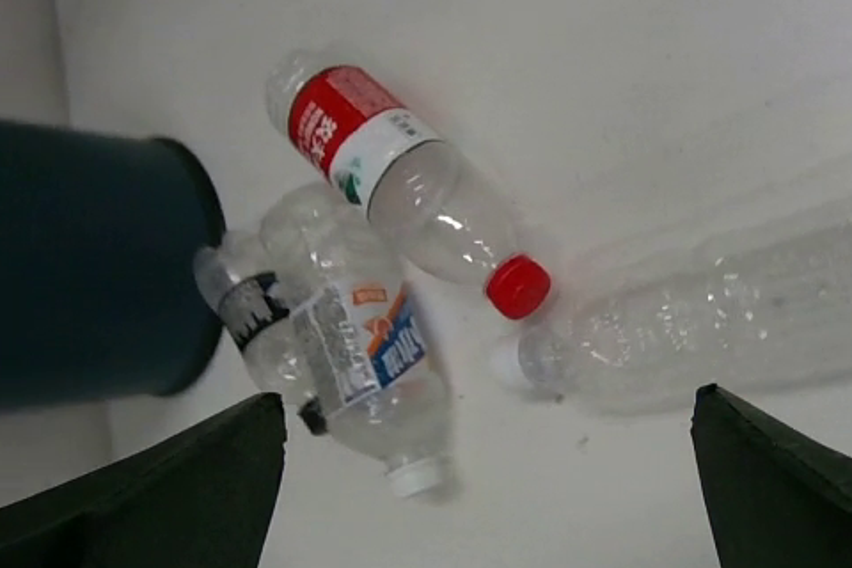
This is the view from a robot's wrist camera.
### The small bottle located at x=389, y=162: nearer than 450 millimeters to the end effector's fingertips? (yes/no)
Yes

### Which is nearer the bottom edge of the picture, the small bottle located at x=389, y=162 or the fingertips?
The fingertips

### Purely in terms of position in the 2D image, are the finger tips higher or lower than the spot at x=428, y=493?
Higher

